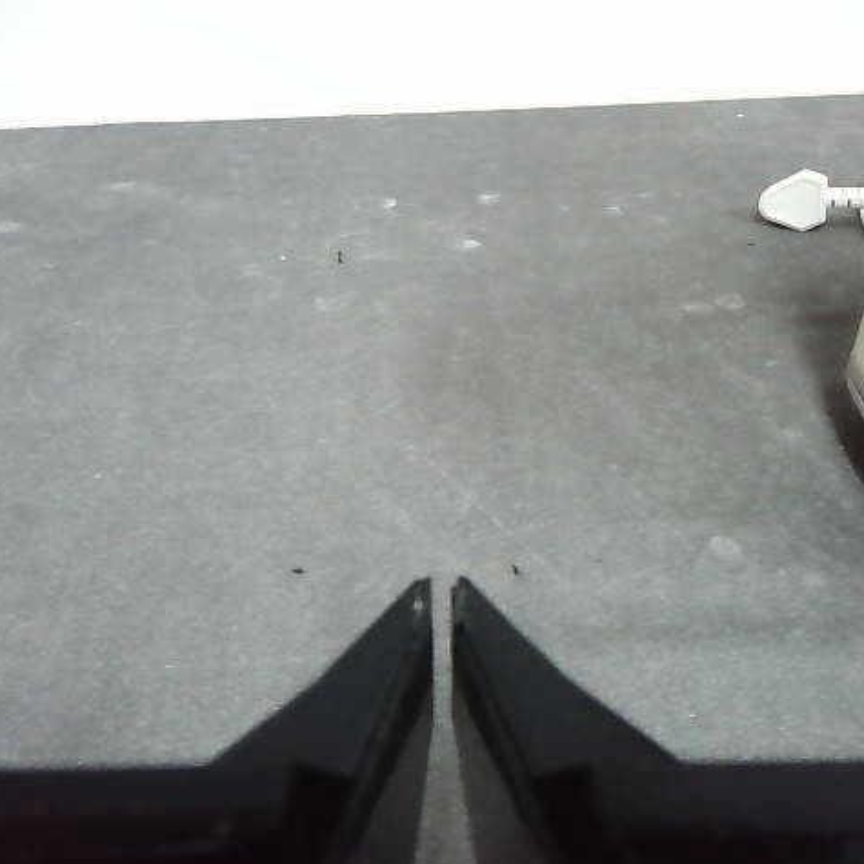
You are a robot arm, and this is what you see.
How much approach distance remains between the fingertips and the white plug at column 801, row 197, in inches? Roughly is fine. 15 in.
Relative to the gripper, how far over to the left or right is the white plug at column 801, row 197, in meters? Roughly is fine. Right by 0.21 m.
